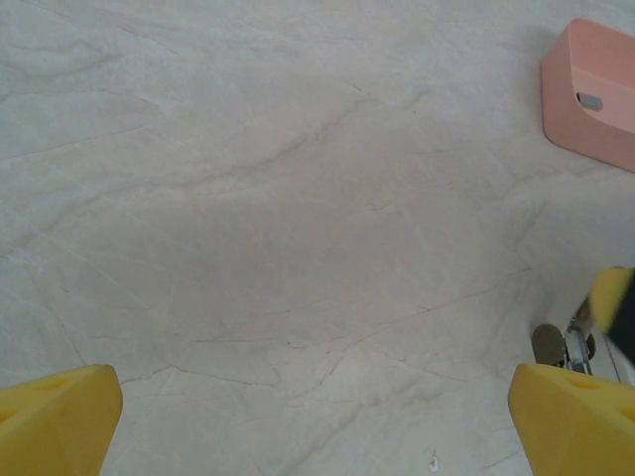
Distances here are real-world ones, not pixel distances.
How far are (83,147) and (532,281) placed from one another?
0.34 m

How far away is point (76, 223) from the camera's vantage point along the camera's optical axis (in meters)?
0.24

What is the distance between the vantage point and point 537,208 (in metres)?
0.32

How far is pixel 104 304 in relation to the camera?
0.736ft

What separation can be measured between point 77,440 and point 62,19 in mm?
334

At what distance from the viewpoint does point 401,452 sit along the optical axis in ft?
0.74

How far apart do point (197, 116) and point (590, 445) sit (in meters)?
0.29

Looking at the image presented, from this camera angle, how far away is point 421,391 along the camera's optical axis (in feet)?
0.80

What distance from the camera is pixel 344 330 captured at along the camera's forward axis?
24.8 centimetres

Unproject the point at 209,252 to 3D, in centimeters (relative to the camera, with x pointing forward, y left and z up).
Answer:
(24.9, 6.5, -0.8)

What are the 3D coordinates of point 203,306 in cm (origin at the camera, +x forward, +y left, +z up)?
(23.5, 6.5, -4.1)

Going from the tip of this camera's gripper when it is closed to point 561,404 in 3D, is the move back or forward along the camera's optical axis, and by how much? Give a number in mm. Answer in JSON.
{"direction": "back", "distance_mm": 17}

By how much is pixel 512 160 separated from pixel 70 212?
0.34 meters

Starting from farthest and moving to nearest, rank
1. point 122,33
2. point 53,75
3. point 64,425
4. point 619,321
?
point 122,33 → point 53,75 → point 619,321 → point 64,425

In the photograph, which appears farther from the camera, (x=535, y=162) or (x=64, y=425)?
(x=535, y=162)

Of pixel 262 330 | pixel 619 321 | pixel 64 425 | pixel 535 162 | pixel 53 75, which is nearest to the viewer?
pixel 64 425

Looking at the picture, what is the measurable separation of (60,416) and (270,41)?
0.33 m

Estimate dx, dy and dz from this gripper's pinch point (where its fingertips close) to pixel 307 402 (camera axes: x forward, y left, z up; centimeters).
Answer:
(13.4, 0.4, -6.0)

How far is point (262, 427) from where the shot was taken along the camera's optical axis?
21.7 cm

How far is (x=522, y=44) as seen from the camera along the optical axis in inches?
16.00

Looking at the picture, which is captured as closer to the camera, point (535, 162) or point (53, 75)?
point (53, 75)

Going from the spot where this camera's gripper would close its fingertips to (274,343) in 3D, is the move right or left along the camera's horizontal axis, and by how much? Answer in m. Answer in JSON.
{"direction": "left", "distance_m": 0.024}

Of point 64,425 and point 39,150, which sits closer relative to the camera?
point 64,425

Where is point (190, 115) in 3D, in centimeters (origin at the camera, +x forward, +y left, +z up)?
(28.6, 8.9, 9.1)

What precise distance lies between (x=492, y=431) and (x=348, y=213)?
169 millimetres

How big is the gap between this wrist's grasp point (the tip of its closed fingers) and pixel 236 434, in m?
0.15

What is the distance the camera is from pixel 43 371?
0.673 feet
